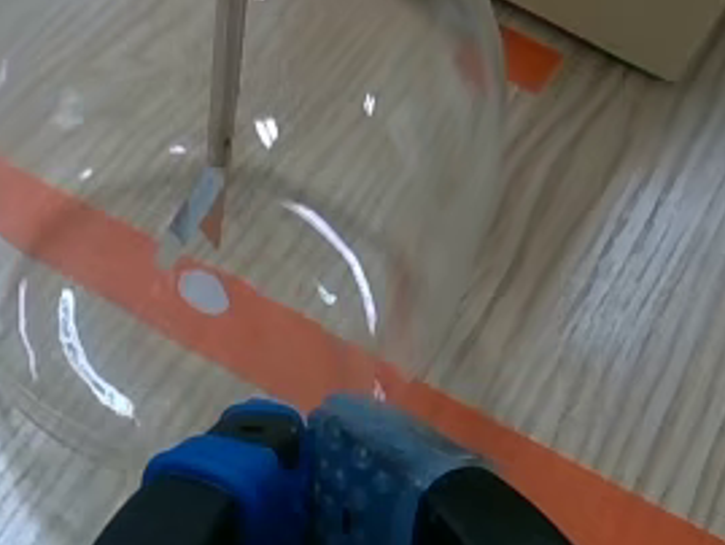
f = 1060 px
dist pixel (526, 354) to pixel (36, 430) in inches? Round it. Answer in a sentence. It's about 4 inches.
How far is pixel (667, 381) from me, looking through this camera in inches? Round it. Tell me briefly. About 9 inches.
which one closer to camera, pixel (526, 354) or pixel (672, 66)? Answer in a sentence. Pixel (526, 354) is closest.
